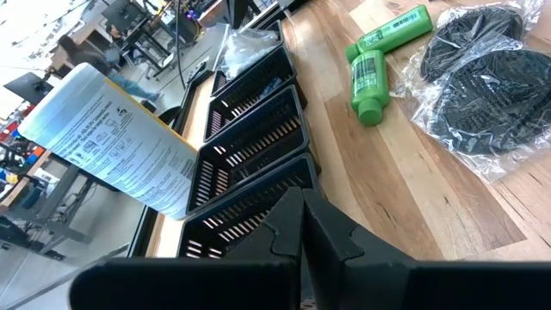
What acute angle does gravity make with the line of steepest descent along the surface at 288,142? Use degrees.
87 deg
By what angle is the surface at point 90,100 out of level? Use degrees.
85 deg
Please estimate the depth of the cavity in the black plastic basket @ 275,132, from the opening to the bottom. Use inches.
2 in
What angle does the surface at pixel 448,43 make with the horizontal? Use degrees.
4 deg
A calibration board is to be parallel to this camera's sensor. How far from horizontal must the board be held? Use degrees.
56 deg
